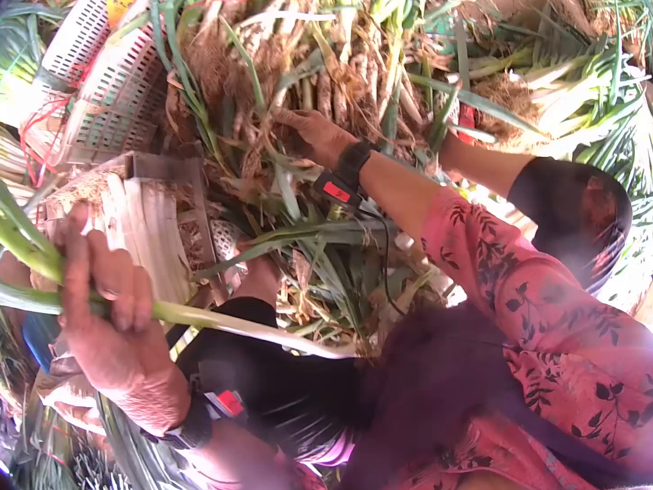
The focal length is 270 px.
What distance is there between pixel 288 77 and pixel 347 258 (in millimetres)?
381

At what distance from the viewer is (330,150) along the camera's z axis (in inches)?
14.66

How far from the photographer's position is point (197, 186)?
46.7 centimetres

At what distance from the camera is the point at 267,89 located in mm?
433

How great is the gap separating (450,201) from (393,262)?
289 mm

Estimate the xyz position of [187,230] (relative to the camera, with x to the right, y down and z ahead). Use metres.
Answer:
(-0.377, -0.037, 0.672)

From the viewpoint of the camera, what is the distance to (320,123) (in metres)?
0.359

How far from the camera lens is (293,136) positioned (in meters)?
0.418

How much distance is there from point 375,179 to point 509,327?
0.240 meters

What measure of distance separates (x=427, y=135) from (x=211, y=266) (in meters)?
0.520

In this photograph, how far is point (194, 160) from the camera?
0.465m

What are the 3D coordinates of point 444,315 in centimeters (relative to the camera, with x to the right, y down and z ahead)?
(19.2, 11.8, 41.2)

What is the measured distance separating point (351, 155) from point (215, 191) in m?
0.434

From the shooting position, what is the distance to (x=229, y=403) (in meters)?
0.197

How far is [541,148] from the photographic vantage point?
0.510 metres

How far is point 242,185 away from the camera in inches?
23.24

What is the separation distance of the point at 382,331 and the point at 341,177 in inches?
13.41

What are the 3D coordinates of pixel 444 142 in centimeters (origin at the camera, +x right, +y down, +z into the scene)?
(25.0, -21.9, 52.0)
